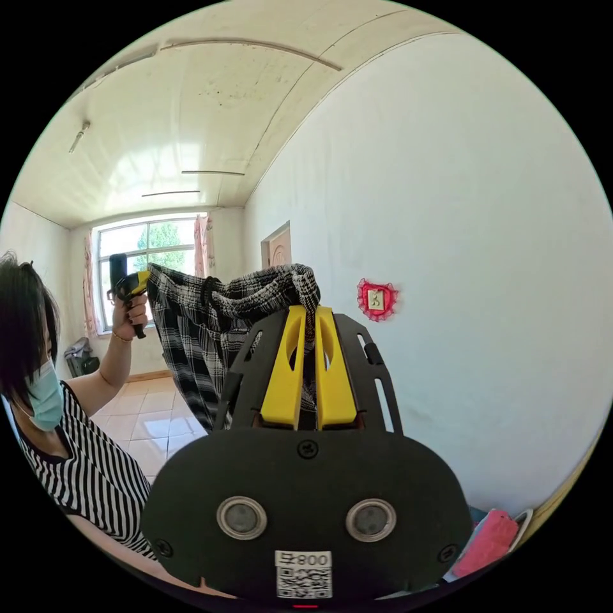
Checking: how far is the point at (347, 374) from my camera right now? 0.075 meters.
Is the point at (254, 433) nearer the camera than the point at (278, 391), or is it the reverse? Pretty sure it's the point at (254, 433).
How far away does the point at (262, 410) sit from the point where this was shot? The camera is 0.061 meters from the point at (262, 410).
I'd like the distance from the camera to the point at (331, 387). It's about 0.070 meters away.
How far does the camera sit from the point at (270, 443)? The depth is 0.046 meters.
